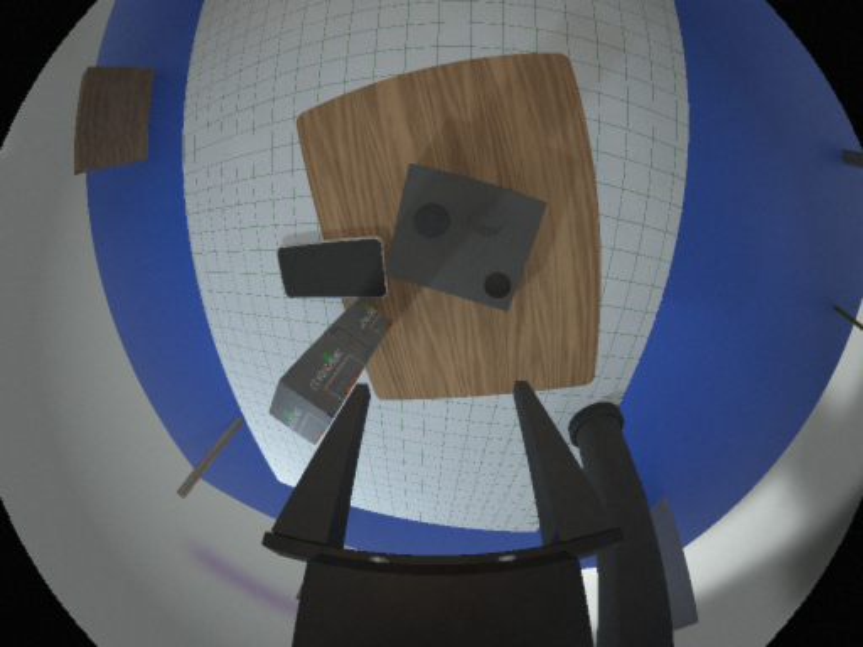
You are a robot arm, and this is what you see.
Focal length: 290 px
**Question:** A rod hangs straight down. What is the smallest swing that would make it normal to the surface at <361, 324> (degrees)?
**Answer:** 90°

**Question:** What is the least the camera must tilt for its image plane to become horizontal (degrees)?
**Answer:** 28°

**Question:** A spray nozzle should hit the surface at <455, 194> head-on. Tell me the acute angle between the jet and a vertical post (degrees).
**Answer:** 0°

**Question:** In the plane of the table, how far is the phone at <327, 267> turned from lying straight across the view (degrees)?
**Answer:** 3°

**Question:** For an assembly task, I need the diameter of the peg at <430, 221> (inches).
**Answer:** 1.3 inches

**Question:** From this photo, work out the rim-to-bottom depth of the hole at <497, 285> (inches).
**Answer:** 0.6 inches

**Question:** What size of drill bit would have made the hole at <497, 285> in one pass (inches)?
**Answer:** 1.1 inches

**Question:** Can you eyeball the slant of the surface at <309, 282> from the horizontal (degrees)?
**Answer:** 0°

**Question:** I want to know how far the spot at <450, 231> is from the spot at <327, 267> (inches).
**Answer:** 6.2 inches

